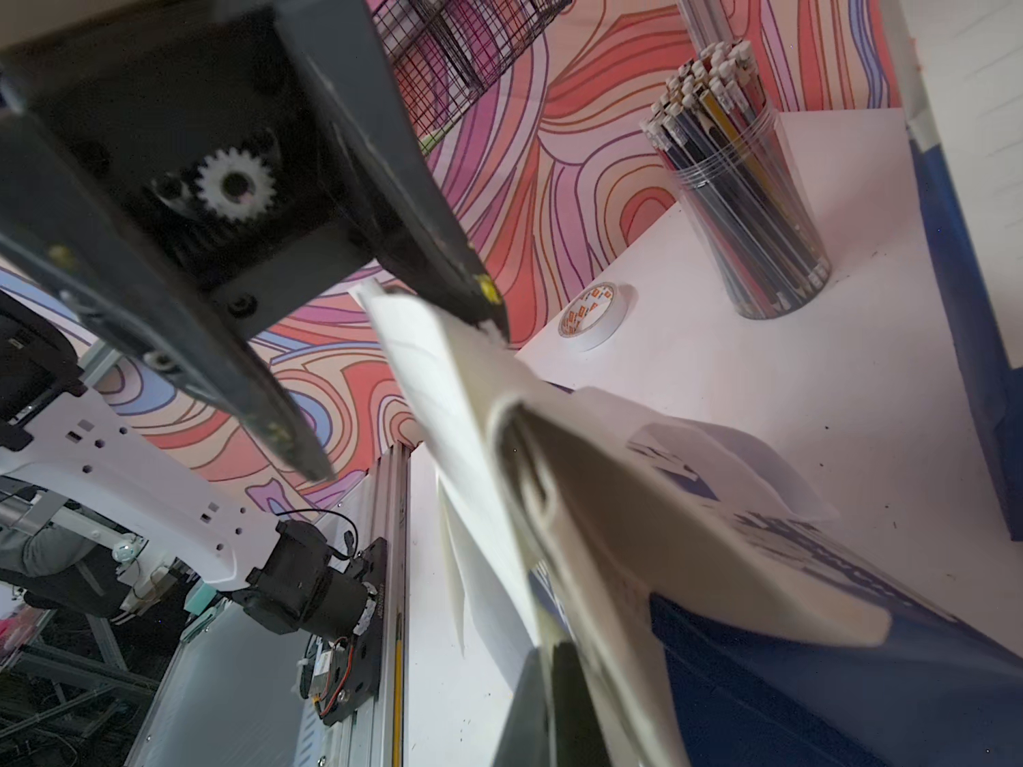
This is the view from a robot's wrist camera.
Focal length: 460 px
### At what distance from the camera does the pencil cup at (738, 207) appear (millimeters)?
Approx. 348 millimeters

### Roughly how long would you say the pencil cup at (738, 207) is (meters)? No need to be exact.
Approx. 0.15 meters

